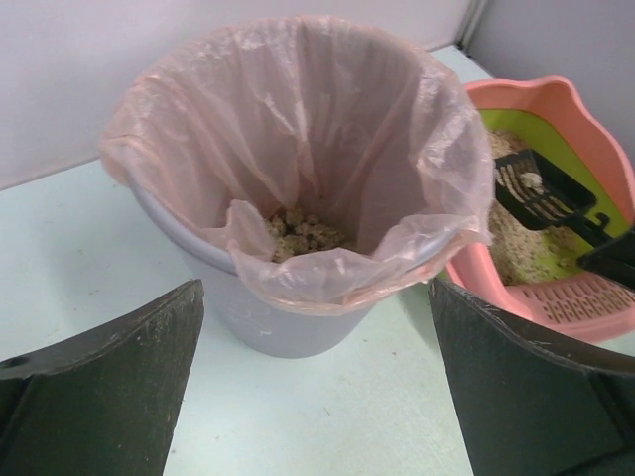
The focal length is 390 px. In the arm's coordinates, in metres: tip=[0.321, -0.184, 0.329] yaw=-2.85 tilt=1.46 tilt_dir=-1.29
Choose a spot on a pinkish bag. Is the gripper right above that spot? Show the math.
Pinkish bag: pixel (298, 149)
Where the gripper would land: (290, 420)
Gap right in the picture ≈ -0.007 m, after correcting for the viewing angle (in raw pixels, the point is right of the landing spot)
Gap up in the picture ≈ 0.226 m
Picture right, in the arm's axes = (cos(yaw), sin(yaw)) = (cos(-2.85), sin(-2.85)) = (-0.958, -0.287)
Picture up, in the arm's axes = (-sin(yaw), cos(yaw)) = (0.287, -0.958)
Move = gap right × picture right + gap up × picture up = -0.007 × (-0.958, -0.287) + 0.226 × (0.287, -0.958) = (0.072, -0.214) m
New position = tip + move = (0.321, -0.184) + (0.072, -0.214) = (0.393, -0.398) m
Distance to move = √(0.072² + (-0.214)²) = 0.226 m
Lined up (within 0.02 m)? 0.226 ≥ 0.02, so no
